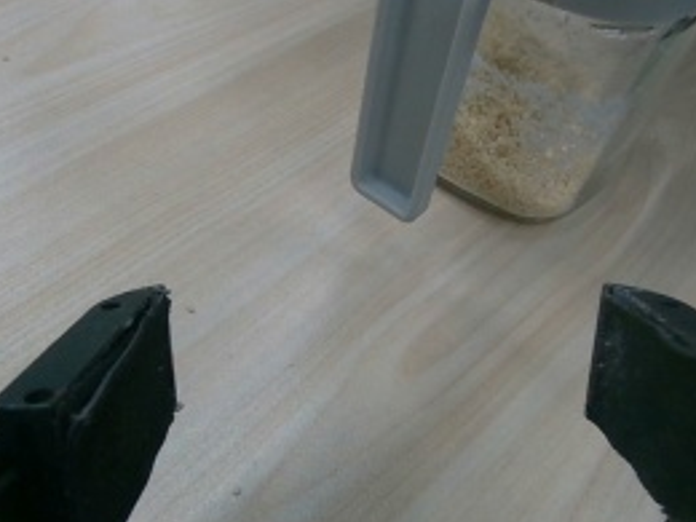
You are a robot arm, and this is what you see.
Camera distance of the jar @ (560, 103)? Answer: 15 centimeters
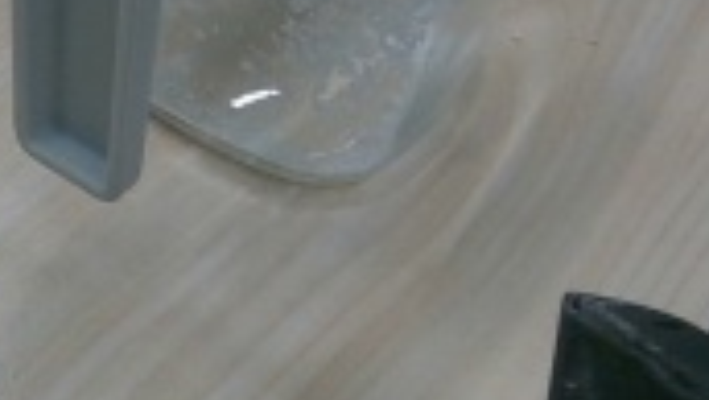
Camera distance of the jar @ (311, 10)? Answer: 15 centimeters
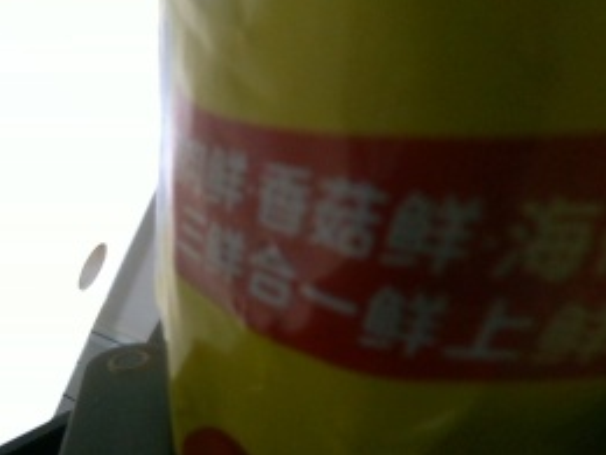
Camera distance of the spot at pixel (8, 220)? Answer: 31 centimeters
